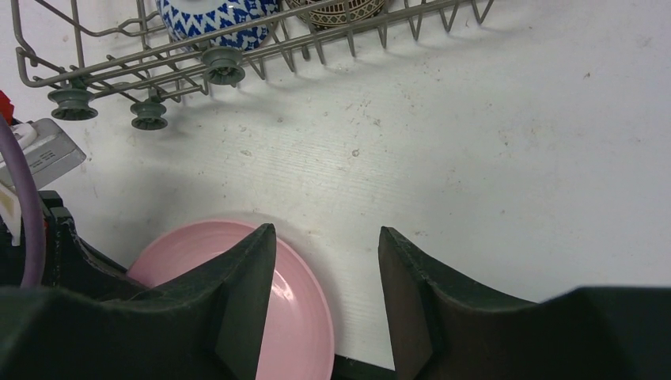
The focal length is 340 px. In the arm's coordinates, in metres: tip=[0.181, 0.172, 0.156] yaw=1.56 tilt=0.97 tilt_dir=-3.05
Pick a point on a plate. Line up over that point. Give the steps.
Plate: at (299, 340)
Spot straight below the gripper: (354, 226)
Gap right in the image ≈ -0.045 m
Gap up in the image ≈ -0.097 m
Image right, in the arm's axes = (cos(yaw), sin(yaw)) = (cos(1.56), sin(1.56)) = (0.011, 1.000)
Image up, in the arm's axes = (-sin(yaw), cos(yaw)) = (-1.000, 0.011)
Move = gap right · image right + gap up · image up = -0.045 · (0.011, 1.000) + (-0.097) · (-1.000, 0.011) = (0.097, -0.046) m
Target = tip + move = (0.181, 0.172) + (0.097, -0.046) = (0.278, 0.126) m
Distance to move = √(0.097² + (-0.046)²) = 0.107 m
Already lined up (within 0.02 m)? 0.107 ≥ 0.02, so no
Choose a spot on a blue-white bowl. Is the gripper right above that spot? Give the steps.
Blue-white bowl: at (194, 17)
Spot straight below the gripper: (354, 226)
Gap right in the image ≈ -0.133 m
Gap up in the image ≈ 0.176 m
Image right, in the arm's axes = (cos(yaw), sin(yaw)) = (cos(1.56), sin(1.56)) = (0.011, 1.000)
Image up, in the arm's axes = (-sin(yaw), cos(yaw)) = (-1.000, 0.011)
Move = gap right · image right + gap up · image up = -0.133 · (0.011, 1.000) + 0.176 · (-1.000, 0.011) = (-0.177, -0.131) m
Target = tip + move = (0.181, 0.172) + (-0.177, -0.131) = (0.004, 0.041) m
Distance to move = √((-0.177)² + (-0.131)²) = 0.220 m
Lined up (within 0.02 m)? 0.220 ≥ 0.02, so no
